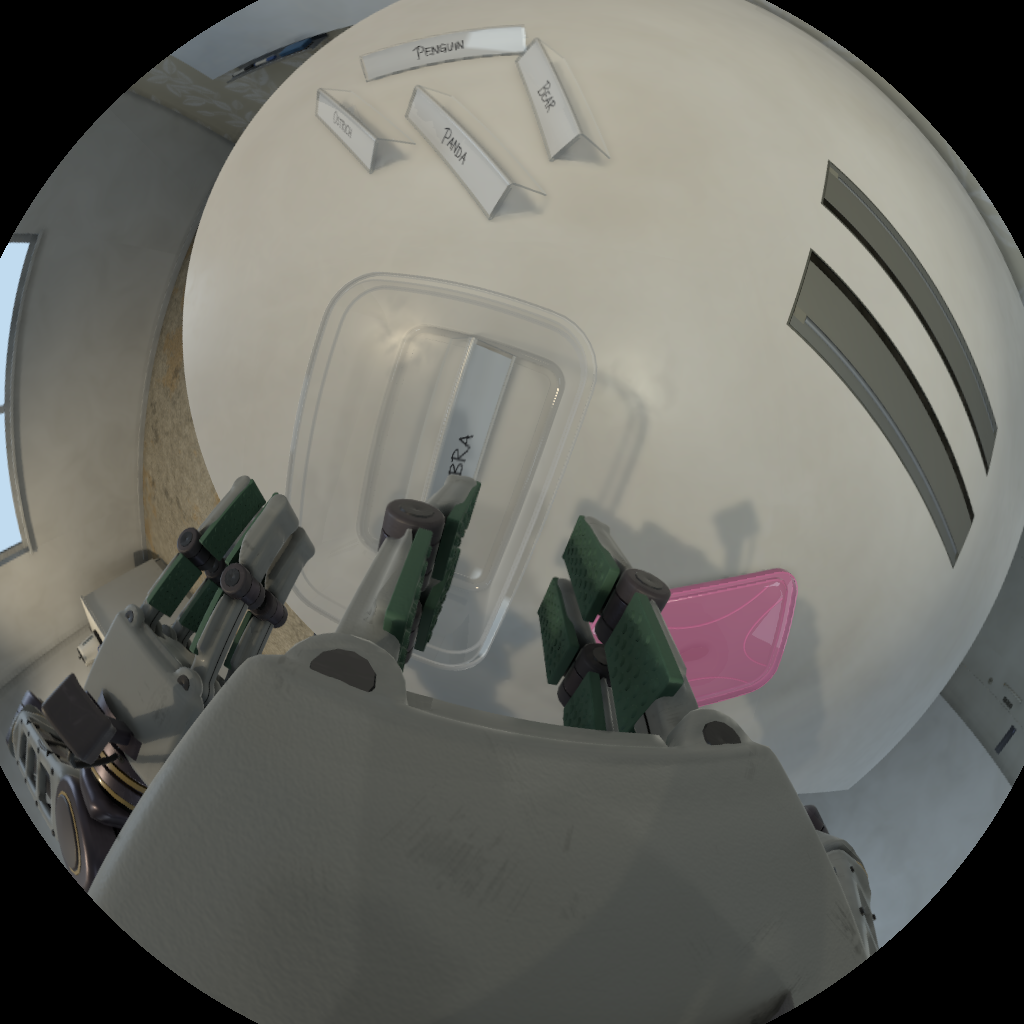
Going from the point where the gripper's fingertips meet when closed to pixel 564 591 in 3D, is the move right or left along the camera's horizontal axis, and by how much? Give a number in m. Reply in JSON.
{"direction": "right", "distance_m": 0.022}

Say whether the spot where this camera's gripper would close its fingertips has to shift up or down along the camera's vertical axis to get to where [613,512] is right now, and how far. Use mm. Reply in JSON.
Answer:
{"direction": "up", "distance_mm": 22}

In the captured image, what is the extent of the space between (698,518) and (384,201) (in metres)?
0.362

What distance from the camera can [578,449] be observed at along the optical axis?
233 mm

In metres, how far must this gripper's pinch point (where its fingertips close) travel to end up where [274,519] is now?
0.118

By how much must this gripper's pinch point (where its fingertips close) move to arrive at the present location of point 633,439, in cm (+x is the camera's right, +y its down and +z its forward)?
(8.5, -7.3, 9.9)

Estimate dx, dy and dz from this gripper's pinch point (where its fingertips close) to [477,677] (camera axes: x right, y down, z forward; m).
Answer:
(-0.033, 0.136, 0.177)

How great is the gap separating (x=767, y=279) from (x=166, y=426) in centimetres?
264.8

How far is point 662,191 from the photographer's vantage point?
0.163 m

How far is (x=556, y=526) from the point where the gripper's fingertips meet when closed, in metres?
0.129

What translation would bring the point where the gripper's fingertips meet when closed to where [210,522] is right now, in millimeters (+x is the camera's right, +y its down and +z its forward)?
(-155, -17, 3)

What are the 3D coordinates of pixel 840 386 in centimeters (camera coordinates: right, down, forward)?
(28.1, -10.8, 18.5)

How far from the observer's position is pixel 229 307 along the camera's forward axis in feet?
0.735

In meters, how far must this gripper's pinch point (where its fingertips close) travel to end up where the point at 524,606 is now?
0.157

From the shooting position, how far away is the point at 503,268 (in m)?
0.201

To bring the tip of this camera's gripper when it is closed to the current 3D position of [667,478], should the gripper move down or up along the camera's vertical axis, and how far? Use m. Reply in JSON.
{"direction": "up", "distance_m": 0.047}

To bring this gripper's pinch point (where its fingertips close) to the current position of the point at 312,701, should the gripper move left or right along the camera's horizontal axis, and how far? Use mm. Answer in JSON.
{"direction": "left", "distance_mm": 20}

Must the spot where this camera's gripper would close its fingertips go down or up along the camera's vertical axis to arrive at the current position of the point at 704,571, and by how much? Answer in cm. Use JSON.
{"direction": "down", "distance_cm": 2.6}

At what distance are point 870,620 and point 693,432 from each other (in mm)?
358

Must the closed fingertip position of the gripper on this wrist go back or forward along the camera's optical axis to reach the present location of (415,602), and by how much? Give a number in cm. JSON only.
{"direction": "back", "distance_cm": 6.1}
